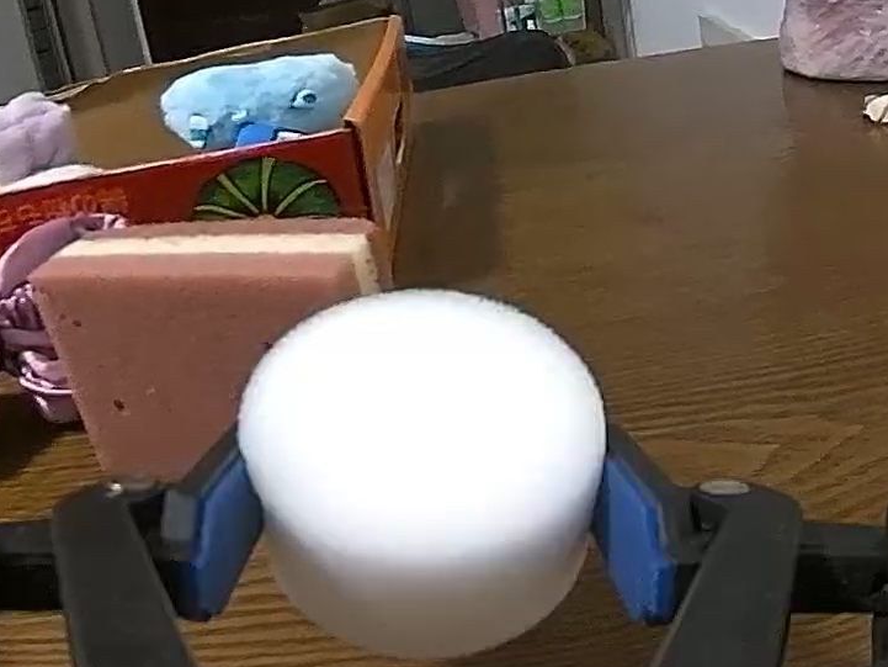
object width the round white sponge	49 millimeters
